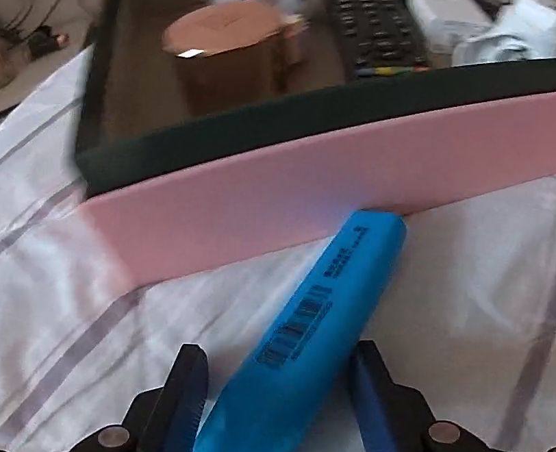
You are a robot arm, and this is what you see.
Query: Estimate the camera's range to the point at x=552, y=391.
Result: I'd estimate 100 mm.
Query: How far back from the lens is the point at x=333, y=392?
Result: Looks like 109 mm.
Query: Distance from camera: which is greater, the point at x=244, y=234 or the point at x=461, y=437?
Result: The point at x=244, y=234 lies farther out.
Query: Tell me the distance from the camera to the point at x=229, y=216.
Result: Approximately 124 mm.
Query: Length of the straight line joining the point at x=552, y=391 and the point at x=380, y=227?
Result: Somewhere around 76 mm.
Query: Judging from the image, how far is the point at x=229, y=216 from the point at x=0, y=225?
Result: About 118 mm apart.
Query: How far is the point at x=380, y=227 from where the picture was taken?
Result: Somewhere near 128 mm.
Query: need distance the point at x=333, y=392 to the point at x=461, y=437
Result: About 44 mm apart.
